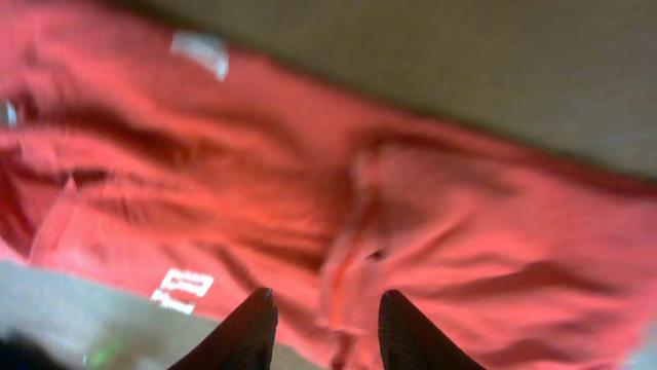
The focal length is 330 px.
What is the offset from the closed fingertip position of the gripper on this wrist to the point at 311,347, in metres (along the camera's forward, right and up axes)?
(0.153, -0.010, -0.087)

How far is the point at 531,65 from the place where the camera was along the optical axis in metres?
0.182

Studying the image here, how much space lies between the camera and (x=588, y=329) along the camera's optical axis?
191mm

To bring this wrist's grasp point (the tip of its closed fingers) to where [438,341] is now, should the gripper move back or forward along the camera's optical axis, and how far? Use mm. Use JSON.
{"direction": "back", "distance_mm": 32}

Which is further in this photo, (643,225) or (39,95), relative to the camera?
(39,95)

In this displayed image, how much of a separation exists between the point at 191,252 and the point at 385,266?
15.2cm

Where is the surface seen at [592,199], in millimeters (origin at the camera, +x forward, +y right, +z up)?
(182, 148, -9)

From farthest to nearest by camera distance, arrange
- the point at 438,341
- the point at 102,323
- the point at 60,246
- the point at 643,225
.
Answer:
the point at 102,323, the point at 60,246, the point at 643,225, the point at 438,341

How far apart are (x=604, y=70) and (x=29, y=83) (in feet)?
1.217

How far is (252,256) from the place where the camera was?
0.242 metres

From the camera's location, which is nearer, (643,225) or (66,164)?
(643,225)

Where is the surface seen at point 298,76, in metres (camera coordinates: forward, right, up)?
(0.210, -0.017, 0.068)

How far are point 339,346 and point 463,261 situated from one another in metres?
0.110

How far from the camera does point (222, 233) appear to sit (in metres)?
0.245

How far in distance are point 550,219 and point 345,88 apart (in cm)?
14.3

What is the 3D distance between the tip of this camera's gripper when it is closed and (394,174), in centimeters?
12.5

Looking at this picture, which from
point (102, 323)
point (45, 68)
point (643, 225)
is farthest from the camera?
point (102, 323)

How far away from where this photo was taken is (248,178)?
22.5 centimetres

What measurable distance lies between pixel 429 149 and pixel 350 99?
5.7 cm

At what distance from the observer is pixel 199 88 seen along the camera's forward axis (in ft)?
0.711

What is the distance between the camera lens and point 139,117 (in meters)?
0.227

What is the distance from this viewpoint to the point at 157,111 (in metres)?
0.222

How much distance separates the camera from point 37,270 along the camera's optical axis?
329mm

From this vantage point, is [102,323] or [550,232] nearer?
[550,232]

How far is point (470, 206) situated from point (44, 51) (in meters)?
0.305

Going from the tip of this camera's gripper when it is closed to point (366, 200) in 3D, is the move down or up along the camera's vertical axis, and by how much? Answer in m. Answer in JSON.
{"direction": "up", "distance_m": 0.024}

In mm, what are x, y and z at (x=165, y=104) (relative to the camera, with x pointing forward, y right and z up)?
(220, -106, 53)
